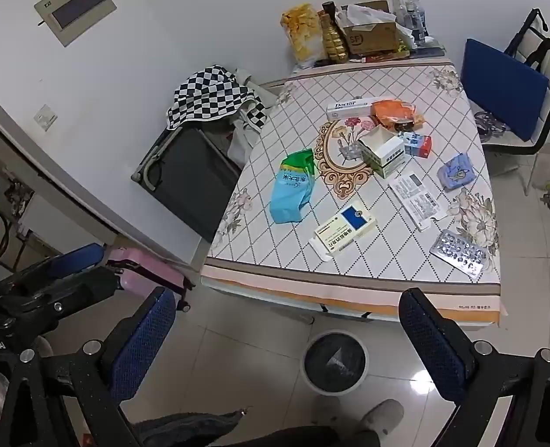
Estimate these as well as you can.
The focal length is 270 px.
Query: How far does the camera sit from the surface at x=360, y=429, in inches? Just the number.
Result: 33.5
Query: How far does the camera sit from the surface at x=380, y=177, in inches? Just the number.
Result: 24.6
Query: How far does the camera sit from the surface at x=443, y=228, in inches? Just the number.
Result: 19.4
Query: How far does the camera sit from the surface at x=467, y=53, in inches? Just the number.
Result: 32.7
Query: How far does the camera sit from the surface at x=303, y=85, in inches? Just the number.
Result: 39.1
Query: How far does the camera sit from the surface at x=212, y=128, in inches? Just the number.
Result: 57.6
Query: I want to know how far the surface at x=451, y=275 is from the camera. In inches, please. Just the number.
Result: 17.3
